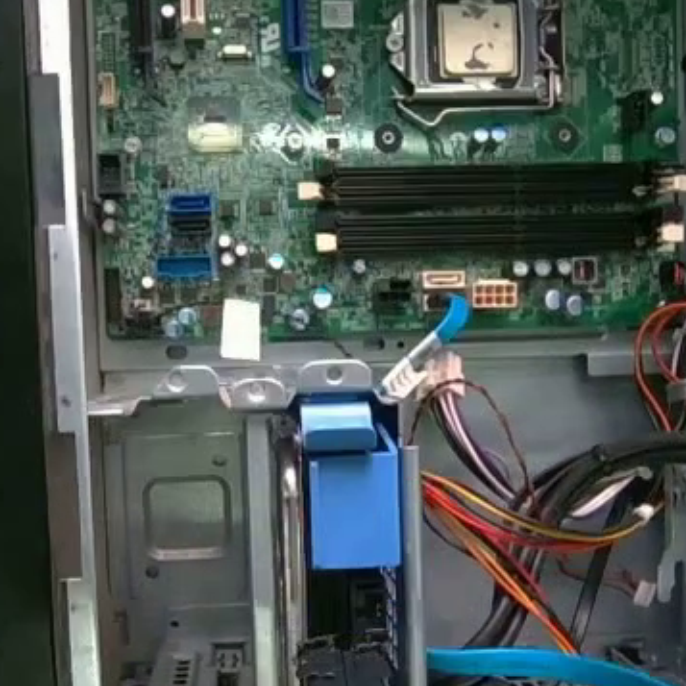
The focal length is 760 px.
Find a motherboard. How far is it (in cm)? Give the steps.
Pixel: (367, 123)
Edge pixels: (98, 132), (677, 132)
Apparent span = 677 - 98 = 579 px
Actual span ≈ 24.1 cm
Distance = focal length · actual span / apparent span = 760 · 24.1 / 579 = 31.6 cm
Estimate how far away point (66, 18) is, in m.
0.162
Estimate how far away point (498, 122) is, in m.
0.315
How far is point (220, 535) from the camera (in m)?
0.334
